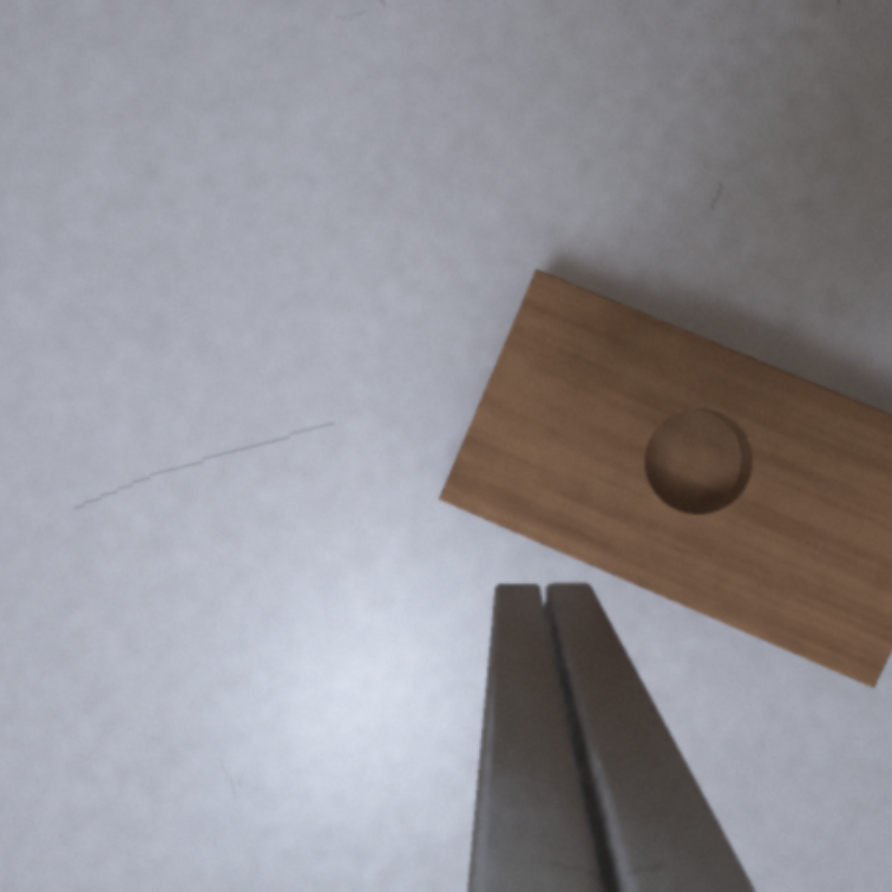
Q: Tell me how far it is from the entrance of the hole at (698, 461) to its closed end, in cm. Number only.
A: 1
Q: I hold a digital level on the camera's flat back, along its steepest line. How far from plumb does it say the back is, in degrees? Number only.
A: 84
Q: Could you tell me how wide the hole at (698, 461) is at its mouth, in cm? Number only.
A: 2
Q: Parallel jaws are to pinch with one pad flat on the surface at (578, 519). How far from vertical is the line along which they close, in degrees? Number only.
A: 0
